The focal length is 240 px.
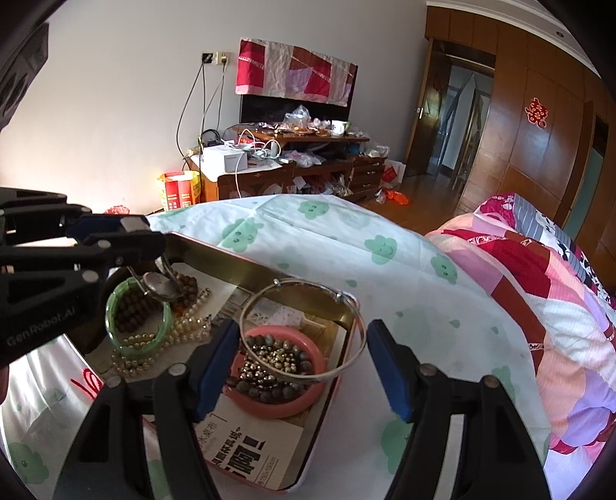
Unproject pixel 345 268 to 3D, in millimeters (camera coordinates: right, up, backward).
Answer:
(52, -8, -270)

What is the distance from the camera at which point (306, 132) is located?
1168 millimetres

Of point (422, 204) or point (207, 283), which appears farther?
point (422, 204)

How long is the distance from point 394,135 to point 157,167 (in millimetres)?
2397

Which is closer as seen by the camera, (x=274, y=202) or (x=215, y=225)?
(x=215, y=225)

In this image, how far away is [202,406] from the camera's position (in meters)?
0.061

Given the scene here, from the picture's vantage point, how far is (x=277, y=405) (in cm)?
13.8

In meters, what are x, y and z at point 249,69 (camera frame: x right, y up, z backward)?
(-0.276, 1.032, -0.930)

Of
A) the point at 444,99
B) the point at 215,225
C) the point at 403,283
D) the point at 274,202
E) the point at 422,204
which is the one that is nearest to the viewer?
the point at 403,283

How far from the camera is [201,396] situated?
0.205ft

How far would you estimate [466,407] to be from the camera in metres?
0.056

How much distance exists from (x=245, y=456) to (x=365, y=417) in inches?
3.57

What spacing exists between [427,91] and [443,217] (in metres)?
1.672

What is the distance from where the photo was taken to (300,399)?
144 millimetres

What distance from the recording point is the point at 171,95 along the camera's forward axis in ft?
2.990

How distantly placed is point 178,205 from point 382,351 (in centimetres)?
130.5

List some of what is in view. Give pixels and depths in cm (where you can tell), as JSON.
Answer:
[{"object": "metal tin", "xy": [246, 269], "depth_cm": 20.5}, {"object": "green bangle", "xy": [139, 323]}, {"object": "green-print cloth", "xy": [346, 246], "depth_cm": 29.8}]

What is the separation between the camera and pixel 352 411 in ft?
0.483
